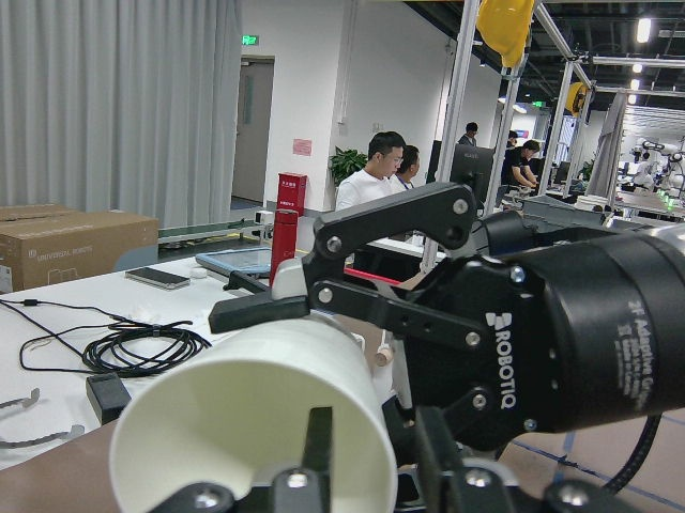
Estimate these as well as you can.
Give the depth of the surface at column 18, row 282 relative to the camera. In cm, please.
approx. 252.7 centimetres
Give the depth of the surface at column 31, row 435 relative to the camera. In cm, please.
approx. 67.0 centimetres
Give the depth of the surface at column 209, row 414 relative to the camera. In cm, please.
approx. 17.2 centimetres
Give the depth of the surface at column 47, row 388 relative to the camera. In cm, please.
approx. 78.5 centimetres
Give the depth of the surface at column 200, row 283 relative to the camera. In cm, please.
approx. 135.2 centimetres
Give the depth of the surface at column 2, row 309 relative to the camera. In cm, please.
approx. 104.4 centimetres
